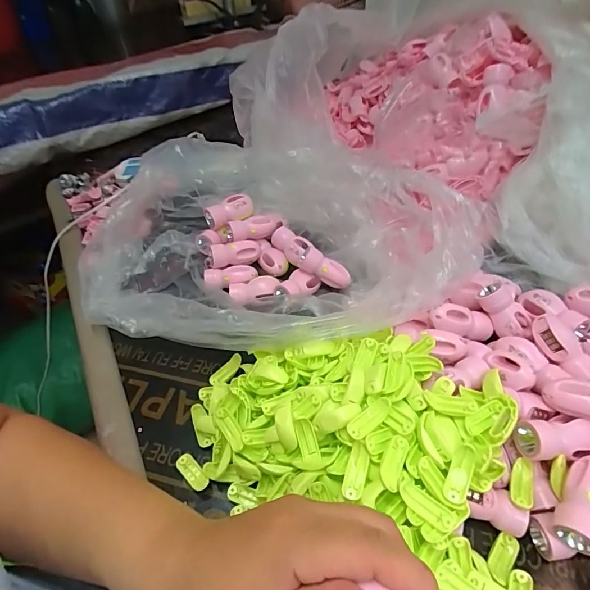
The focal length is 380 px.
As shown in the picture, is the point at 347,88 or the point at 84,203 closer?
the point at 84,203

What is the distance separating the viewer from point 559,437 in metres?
0.302

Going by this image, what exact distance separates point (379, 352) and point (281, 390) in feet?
0.319

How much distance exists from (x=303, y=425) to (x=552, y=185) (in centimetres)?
38.4

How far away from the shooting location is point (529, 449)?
303 mm

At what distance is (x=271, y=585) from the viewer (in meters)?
0.171

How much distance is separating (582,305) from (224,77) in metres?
0.787

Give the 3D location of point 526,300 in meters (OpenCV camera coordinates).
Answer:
(0.246, 0.006, 0.407)

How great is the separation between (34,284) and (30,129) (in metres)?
0.581

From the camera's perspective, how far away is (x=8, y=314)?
3.825 ft

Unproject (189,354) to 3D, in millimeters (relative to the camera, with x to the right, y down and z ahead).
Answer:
(-121, 69, 438)

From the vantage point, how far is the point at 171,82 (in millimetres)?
776

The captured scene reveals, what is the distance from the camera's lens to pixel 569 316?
1.236 feet

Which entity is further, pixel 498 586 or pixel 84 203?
pixel 84 203

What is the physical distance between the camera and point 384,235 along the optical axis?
0.451 m

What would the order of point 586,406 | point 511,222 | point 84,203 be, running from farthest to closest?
point 84,203 > point 511,222 > point 586,406

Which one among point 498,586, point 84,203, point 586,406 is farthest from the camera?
point 84,203

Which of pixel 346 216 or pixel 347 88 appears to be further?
pixel 347 88

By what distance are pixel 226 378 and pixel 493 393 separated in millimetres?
257

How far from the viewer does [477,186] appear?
48.1 centimetres

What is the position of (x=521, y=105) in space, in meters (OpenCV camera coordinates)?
(0.274, -0.228, 0.462)

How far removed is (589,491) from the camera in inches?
10.65

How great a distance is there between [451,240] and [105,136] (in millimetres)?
721
